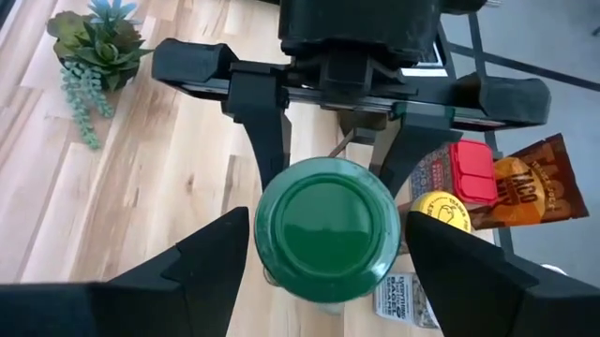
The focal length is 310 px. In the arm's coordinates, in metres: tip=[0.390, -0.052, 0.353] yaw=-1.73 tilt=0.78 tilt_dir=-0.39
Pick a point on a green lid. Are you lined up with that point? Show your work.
Green lid: at (328, 220)
Where the gripper would land if lowered vertically: (330, 222)
Error right in the image ~ -0.007 m
Error up in the image ~ -0.004 m
Image right, in the arm's axes = (cos(yaw), sin(yaw)) = (cos(-1.73), sin(-1.73)) = (-0.159, -0.987)
Image up, in the arm's axes = (-sin(yaw), cos(yaw)) = (0.987, -0.159)
Move = error right * image right + error up * image up = -0.007 * (-0.159, -0.987) + (-0.004) * (0.987, -0.159) = (-0.003, 0.008) m
Goal = tip + move = (0.390, -0.052) + (-0.003, 0.008) = (0.387, -0.044) m
Distance to move = sqrt((-0.003)**2 + 0.008**2) = 0.009 m
Lined up (within 0.02 m)? 0.009 < 0.02, so yes
